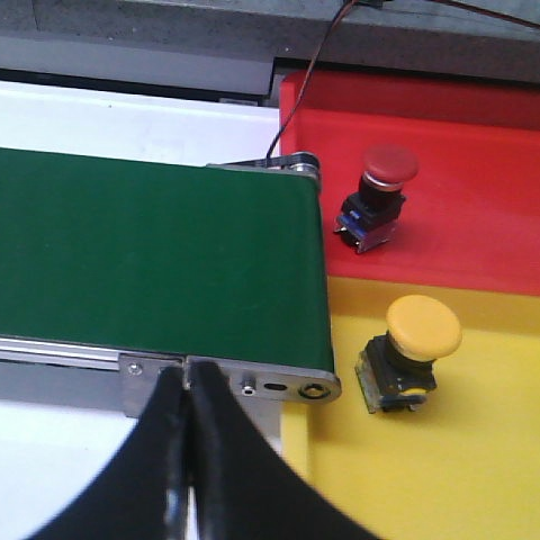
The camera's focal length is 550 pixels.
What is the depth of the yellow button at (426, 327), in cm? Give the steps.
Physical size ≈ 3.6 cm
Endpoints: (388, 327), (460, 327)
Apparent size = 460 − 388 = 72 px
Depth = focal length × physical size / apparent size = 550 × 3.6 / 72 = 27.5 cm
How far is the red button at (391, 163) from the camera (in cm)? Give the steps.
Physical size ≈ 3.4 cm
Endpoints: (365, 163), (417, 163)
Apparent size = 417 − 365 = 52 px
Depth = focal length × physical size / apparent size = 550 × 3.4 / 52 = 36.0 cm
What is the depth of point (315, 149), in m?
0.498
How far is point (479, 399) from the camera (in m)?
0.343
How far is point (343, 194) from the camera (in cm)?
46.1
